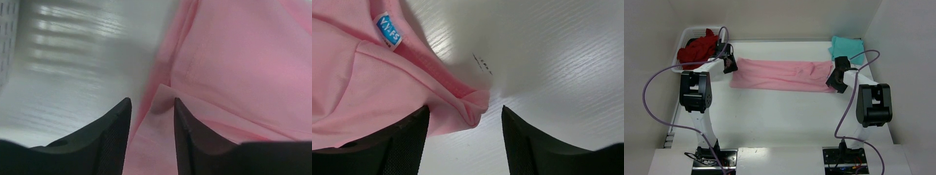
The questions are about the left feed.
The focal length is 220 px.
**Range to the pink cloth near (251,52), in inches? A rough figure will do. Return JSON.**
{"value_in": 7}

**right shift needed to reach the pink cloth near (251,52)? Return JSON.**
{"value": true}

